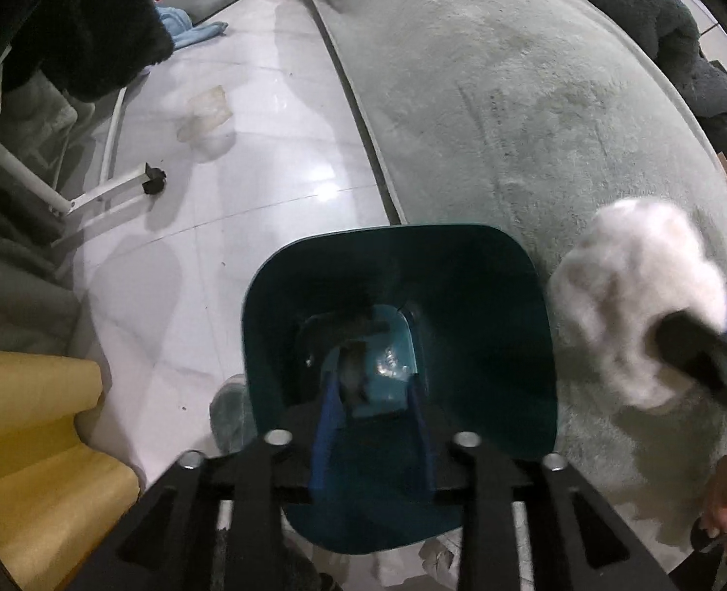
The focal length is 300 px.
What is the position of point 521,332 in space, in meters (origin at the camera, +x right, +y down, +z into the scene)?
(0.138, 0.031, 0.234)

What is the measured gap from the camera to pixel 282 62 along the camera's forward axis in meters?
0.543

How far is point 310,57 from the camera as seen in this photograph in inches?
22.03

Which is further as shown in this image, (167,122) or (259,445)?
(167,122)

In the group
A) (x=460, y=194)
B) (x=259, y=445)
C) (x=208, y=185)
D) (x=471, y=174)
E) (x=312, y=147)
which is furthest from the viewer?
(x=312, y=147)

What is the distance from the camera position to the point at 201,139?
1.556ft

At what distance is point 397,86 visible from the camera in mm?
315

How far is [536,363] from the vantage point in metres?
0.220

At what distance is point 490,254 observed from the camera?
0.232m

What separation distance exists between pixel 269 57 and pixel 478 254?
716 mm

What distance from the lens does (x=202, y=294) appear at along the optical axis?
43.6 cm

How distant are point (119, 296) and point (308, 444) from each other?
1.732ft

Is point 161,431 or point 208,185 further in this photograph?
point 208,185

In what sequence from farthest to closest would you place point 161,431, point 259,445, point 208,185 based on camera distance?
point 208,185, point 161,431, point 259,445

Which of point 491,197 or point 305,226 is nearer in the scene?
point 491,197

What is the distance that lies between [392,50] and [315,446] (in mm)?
434

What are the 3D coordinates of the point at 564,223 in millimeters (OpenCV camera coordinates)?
(138, -52, 169)

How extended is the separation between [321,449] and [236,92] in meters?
0.709

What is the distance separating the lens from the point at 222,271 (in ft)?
1.470

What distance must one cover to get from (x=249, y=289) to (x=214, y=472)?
0.119 m

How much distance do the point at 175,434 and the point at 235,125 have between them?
0.585 metres

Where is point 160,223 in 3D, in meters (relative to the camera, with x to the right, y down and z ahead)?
(-0.363, -0.131, 0.435)

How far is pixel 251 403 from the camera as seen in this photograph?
15.7 centimetres
